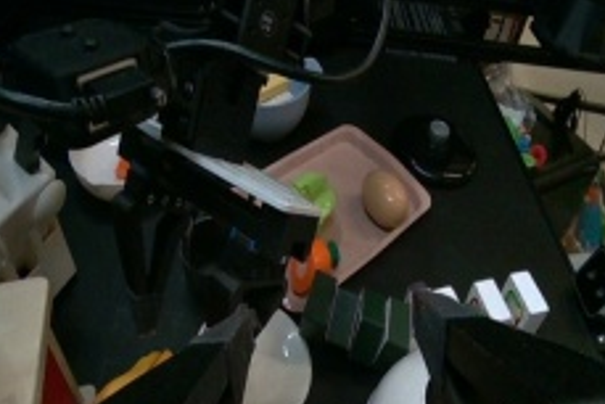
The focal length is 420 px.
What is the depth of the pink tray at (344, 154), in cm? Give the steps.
Actual span ≈ 12.7 cm
Opposite edges: (319, 137), (387, 244)
Span in the image = √((387 − 319)² + (244 − 137)²) = 127 px
Distance from the camera = focal length × actual span / span in the image = 420 × 12.7 / 127 = 42.0 cm
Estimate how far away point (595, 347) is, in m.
0.36
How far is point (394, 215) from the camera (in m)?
0.39
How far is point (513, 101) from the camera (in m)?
0.78
